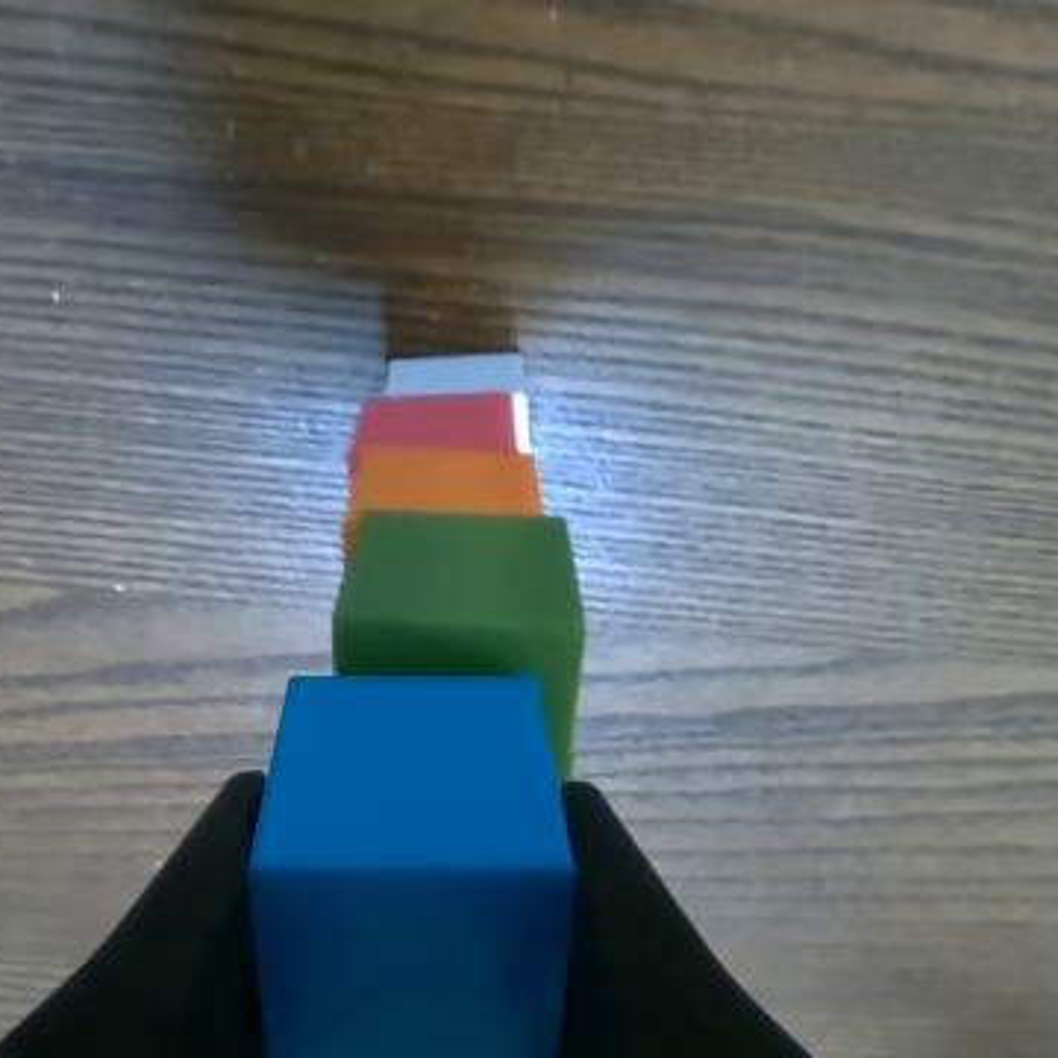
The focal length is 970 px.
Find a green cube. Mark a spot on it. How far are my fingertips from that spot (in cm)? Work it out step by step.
Where the fingertips would meet: at (424, 835), depth ≈ 9.9 cm
Green cube: at (462, 601), depth ≈ 10.5 cm
Forward = object depth − fingertip depth = 10.5 − 9.9 = 0.6 cm
Right of the fingertips ≈ 0.4 cm
Down from the fingertips ≈ -2.4 cm
Straight-line distance = √(forward² + right² + down²) = √(0.6² + 0.4² + (-2.4)²) = 2.5 cm
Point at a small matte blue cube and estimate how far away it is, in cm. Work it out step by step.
Pixel: (409, 856)
Opposite edges: (251, 866), (571, 866)
Apparent size = 571 − 251 = 320 px
Actual size ≈ 2.6 cm
Distance from the camera = focal length × actual size ÷ apparent size = 970 × 2.6 ÷ 320 = 7.9 cm
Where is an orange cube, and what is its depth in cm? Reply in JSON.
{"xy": [409, 480], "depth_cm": 13.4}
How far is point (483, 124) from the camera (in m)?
0.17
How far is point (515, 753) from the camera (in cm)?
9.0
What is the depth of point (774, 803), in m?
0.24
